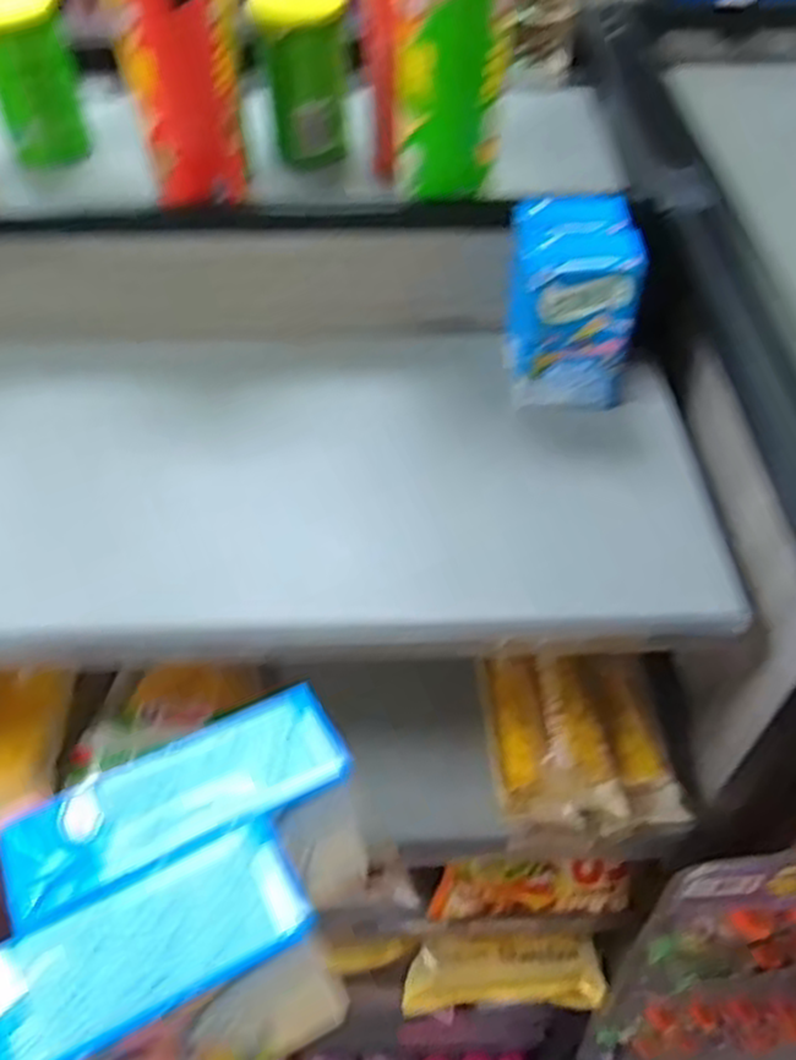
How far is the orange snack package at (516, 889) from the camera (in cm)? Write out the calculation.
Edges: (433, 893), (630, 884)
Real size ≈ 15.5 cm
Size in the image = sqrt((630 - 433)^2 + (893 - 884)^2) = 197 px
Focal length ≈ 840 px
Distance from the camera = focal length * real size / size in the image = 840 * 15.5 / 197 = 66.1 cm
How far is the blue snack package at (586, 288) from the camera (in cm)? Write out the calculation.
Edges: (584, 195), (570, 406)
Real size ≈ 14.1 cm
Size in the image = sqrt((584 - 570)^2 + (406 - 195)^2) = 211 px
Distance from the camera = focal length * real size / size in the image = 840 * 14.1 / 211 = 56.1 cm
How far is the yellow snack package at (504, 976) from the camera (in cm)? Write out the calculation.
Edges: (404, 981), (603, 973)
Real size ≈ 17.8 cm
Size in the image = sqrt((603 - 404)^2 + (981 - 973)^2) = 199 px
Distance from the camera = focal length * real size / size in the image = 840 * 17.8 / 199 = 75.1 cm
